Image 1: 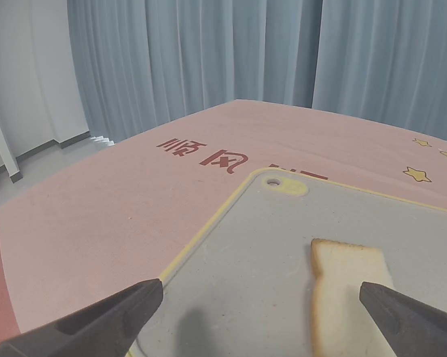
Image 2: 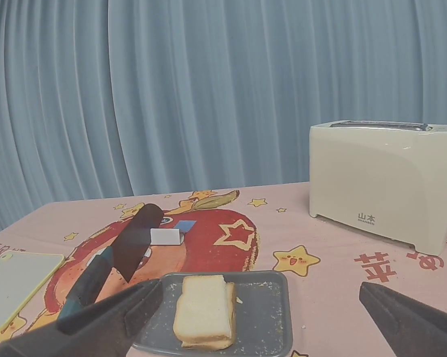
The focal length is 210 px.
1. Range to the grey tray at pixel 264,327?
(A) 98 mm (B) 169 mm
(B) 169 mm
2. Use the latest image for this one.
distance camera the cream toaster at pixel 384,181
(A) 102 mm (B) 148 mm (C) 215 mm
(C) 215 mm
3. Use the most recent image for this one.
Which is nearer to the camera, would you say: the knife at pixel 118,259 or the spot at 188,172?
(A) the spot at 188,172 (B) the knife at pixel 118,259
(B) the knife at pixel 118,259
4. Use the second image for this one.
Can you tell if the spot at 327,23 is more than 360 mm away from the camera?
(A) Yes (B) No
(A) Yes
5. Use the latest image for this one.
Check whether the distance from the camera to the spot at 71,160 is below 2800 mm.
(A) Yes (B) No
(A) Yes
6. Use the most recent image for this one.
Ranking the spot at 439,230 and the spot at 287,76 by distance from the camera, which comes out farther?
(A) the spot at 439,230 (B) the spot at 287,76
(B) the spot at 287,76
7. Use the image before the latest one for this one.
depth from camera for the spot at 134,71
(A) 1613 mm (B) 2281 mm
(A) 1613 mm
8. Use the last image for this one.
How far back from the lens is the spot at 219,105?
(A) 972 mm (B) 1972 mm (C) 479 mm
(A) 972 mm
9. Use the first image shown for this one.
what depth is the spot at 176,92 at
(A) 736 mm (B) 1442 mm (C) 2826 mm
(B) 1442 mm
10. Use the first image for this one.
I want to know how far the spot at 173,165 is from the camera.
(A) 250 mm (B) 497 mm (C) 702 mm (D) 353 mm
(A) 250 mm
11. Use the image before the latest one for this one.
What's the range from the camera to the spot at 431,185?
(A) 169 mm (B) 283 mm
(A) 169 mm
